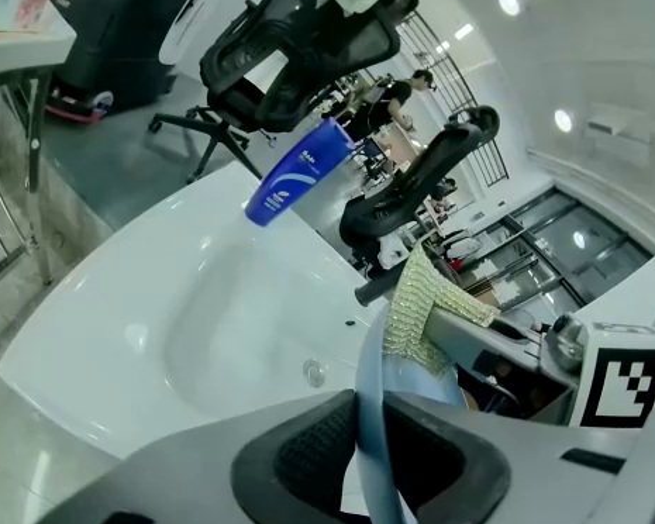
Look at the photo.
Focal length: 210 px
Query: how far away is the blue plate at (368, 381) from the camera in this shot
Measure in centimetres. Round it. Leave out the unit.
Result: 10
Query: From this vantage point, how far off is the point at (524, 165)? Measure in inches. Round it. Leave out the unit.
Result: 166
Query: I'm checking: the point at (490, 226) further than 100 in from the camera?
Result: yes
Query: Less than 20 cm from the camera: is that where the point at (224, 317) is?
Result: no
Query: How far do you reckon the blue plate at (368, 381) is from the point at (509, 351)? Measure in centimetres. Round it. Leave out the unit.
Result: 11
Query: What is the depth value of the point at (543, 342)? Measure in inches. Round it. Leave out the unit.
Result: 4
